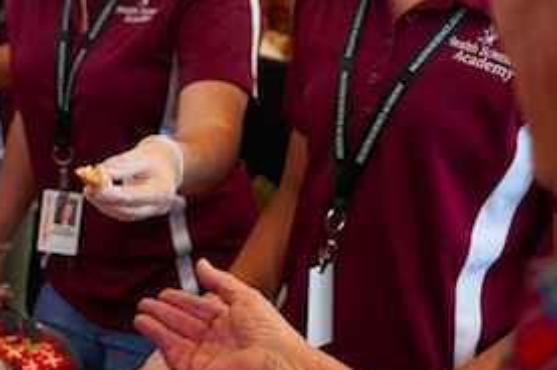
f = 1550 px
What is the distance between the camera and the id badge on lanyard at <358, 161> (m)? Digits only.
1.52

